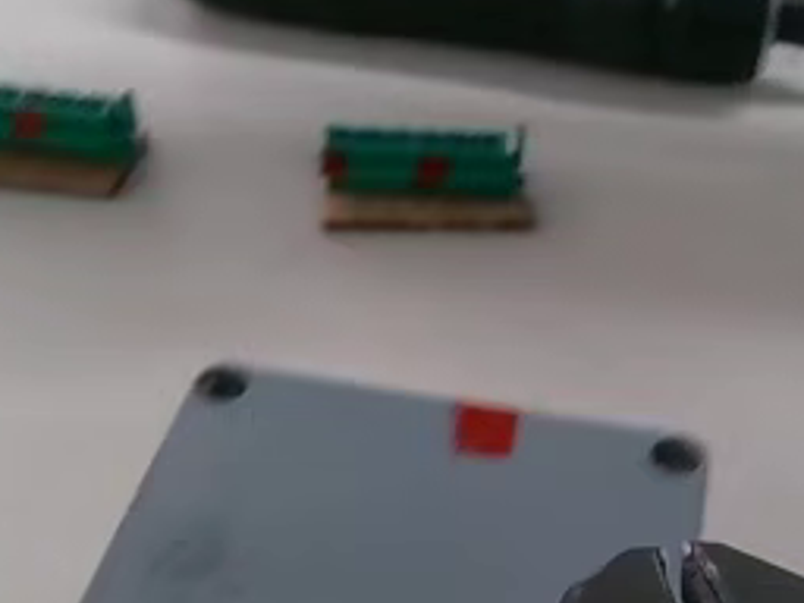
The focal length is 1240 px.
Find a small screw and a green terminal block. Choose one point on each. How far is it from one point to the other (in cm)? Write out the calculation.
Small screw: at (676, 456), depth ≈ 17.3 cm
Green terminal block: at (372, 161), depth ≈ 28.4 cm
Difference across the image ≈ 9.1 cm
Depth difference = 28.4 − 17.3 = 11.1 cm
Distance = √(difference across the image² + depth difference²) = √(9.1² + 11.1²) = 14.4 cm
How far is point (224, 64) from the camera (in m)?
0.33
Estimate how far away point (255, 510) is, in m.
0.16
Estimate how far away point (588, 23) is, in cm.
33.0
